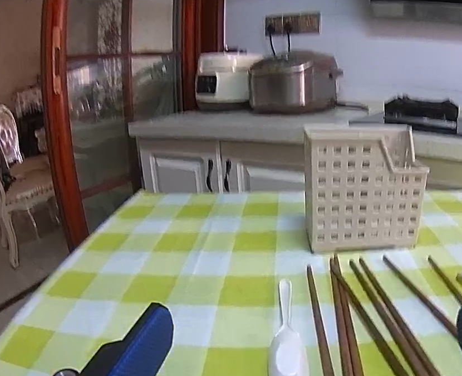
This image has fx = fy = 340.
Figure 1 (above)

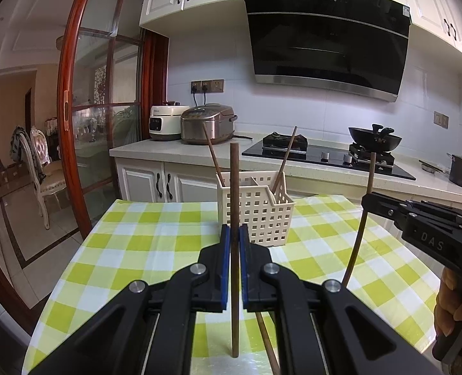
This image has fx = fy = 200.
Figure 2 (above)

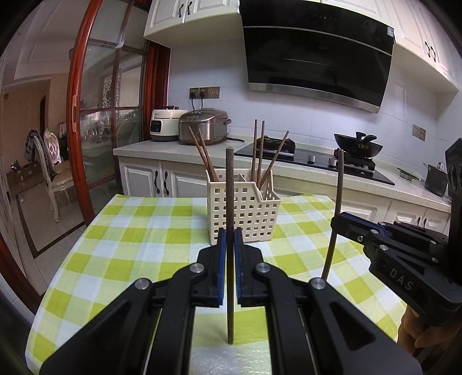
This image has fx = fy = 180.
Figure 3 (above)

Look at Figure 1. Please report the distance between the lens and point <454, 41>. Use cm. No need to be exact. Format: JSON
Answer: {"value_cm": 97}
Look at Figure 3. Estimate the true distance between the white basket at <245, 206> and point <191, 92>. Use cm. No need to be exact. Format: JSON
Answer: {"value_cm": 125}
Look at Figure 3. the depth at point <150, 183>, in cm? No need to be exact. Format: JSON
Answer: {"value_cm": 93}
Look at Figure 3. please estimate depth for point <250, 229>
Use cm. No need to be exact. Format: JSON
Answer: {"value_cm": 37}
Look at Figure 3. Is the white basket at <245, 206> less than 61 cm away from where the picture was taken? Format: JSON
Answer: {"value": true}
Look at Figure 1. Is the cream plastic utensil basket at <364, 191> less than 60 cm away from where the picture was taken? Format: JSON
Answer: {"value": true}
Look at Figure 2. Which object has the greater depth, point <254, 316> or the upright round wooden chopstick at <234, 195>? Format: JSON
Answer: {"value": "point <254, 316>"}
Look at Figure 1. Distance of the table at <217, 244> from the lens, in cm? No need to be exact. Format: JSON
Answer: {"value_cm": 46}
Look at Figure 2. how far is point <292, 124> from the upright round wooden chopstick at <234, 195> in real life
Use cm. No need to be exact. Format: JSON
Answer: {"value_cm": 118}
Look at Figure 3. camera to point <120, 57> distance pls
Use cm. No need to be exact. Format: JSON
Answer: {"value_cm": 84}
